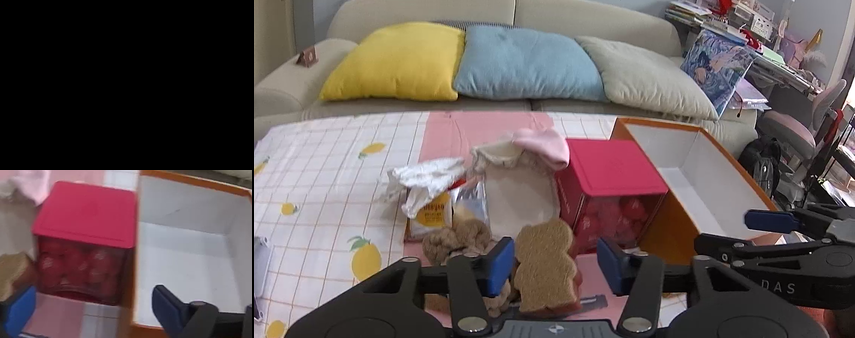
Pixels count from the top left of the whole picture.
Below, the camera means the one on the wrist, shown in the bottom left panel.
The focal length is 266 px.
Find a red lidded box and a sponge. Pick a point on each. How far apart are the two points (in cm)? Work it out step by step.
Red lidded box: at (84, 217), depth ~ 32.2 cm
Sponge: at (6, 275), depth ~ 31.7 cm
Gap in the image plane ~ 12.1 cm
Depth gap = 32.2 - 31.7 = 0.5 cm
Distance = sqrt(gap in the image plane**2 + depth gap**2) = sqrt(12.1**2 + 0.5**2) = 12.1 cm
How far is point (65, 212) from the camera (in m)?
0.325
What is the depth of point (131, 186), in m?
0.602
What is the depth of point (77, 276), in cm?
33.9
